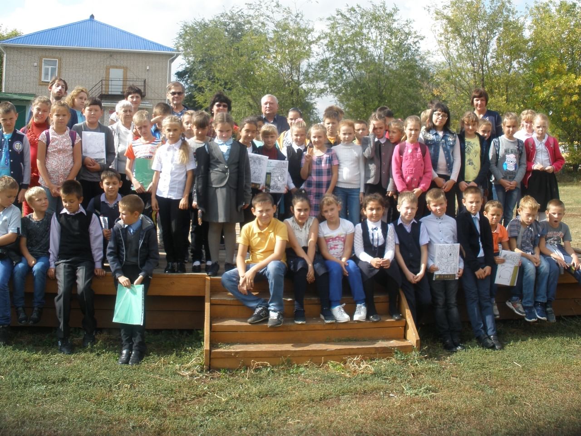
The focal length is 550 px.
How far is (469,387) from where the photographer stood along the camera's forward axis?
441cm

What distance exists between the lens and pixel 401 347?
16.6 ft

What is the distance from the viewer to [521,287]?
595 cm

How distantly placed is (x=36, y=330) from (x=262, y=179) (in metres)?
2.78

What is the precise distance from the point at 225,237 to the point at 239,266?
2.03 ft

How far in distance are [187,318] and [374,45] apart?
2761cm

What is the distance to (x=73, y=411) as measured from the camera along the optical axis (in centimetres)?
389

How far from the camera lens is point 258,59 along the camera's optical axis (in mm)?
29609

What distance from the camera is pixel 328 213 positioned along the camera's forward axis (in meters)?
5.49

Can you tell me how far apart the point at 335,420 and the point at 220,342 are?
1534 millimetres

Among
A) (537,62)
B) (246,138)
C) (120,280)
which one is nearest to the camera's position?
(120,280)

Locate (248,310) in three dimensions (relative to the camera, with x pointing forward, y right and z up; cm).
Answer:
(526, -39, -88)

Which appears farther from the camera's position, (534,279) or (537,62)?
(537,62)

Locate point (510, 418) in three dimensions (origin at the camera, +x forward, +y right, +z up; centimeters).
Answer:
(388, 154, -140)

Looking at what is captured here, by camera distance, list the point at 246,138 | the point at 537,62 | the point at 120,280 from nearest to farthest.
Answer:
1. the point at 120,280
2. the point at 246,138
3. the point at 537,62

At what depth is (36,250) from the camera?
5.34m

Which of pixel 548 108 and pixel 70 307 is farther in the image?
pixel 548 108

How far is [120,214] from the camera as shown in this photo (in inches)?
206

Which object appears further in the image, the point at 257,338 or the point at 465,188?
the point at 465,188

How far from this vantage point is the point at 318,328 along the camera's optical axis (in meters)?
5.15

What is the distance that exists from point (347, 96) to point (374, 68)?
6.69ft

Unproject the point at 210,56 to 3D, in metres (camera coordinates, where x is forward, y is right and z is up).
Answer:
(36.94, -5.30, 10.71)

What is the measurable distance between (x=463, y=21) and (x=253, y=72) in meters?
11.2
